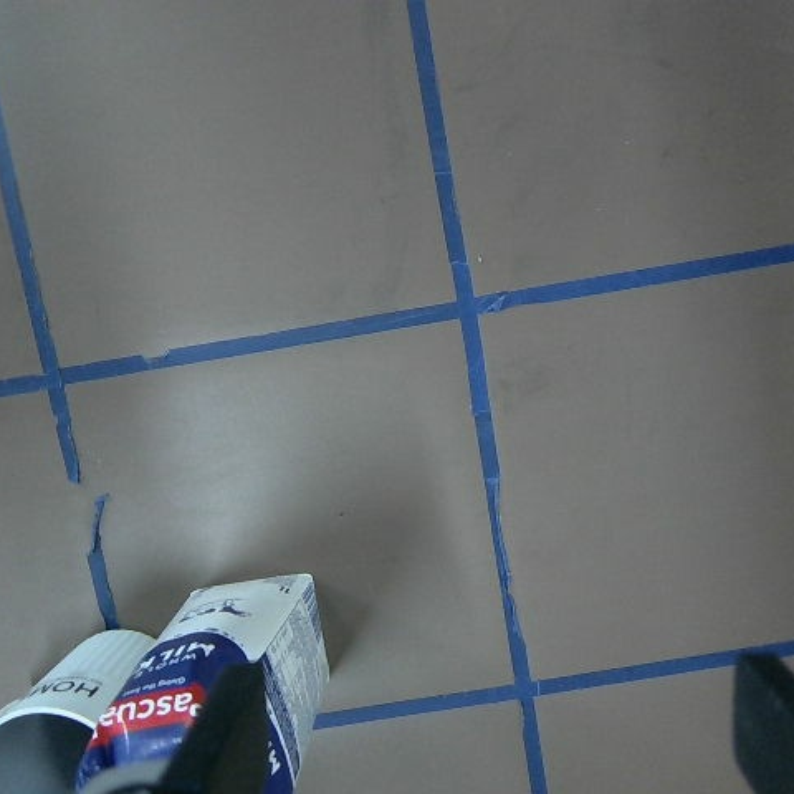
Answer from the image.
How far ahead of the fingertips is the cup seen at column 28, row 751, measured along the gripper's pointing direction, in metres? Just the number. Answer: 0.246
The cup seen at column 28, row 751 is the target. How far do I shift sideways and vertically to align, in metres? Just the number. Use signs: + is left and up. Answer: [0.239, -0.167]
